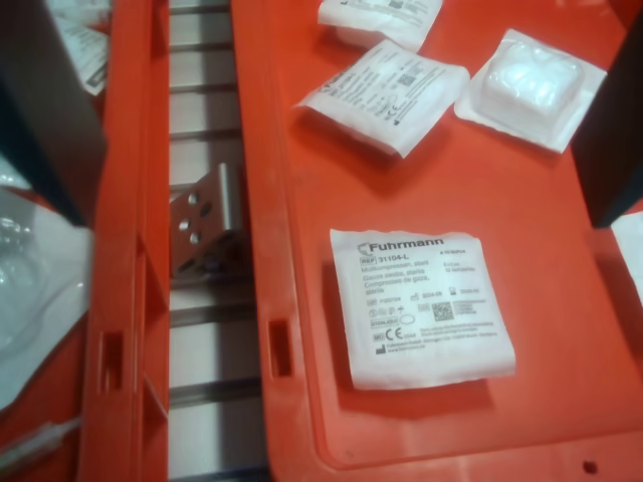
Give your best guess for how wide the puffy white packet at 425,326 is. (in inches) Format: JSON
=> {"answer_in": 2.7}
Depth of the puffy white packet at 425,326 from the viewer? (in inches) Format: JSON
=> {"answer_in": 10.6}
